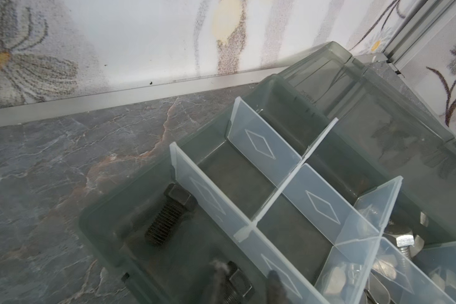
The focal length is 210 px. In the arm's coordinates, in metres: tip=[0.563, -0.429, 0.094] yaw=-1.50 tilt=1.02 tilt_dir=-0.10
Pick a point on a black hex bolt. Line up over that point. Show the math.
Black hex bolt: at (181, 203)
Where the gripper would land: (215, 285)
Error right in the picture ≈ -0.034 m
Error up in the picture ≈ 0.049 m
Picture right, in the arm's axes = (cos(yaw), sin(yaw)) = (cos(-1.50), sin(-1.50)) = (0.071, -0.997)
Picture up, in the arm's axes = (-sin(yaw), cos(yaw)) = (0.997, 0.071)
Move = error right × picture right + error up × picture up = -0.034 × (0.071, -0.997) + 0.049 × (0.997, 0.071) = (0.046, 0.037) m
Goal = tip + move = (0.563, -0.429) + (0.046, 0.037) = (0.609, -0.392) m
Length of the move = √(0.046² + 0.037²) = 0.059 m
Lined up already (within 0.02 m)? 0.059 ≥ 0.02, so no
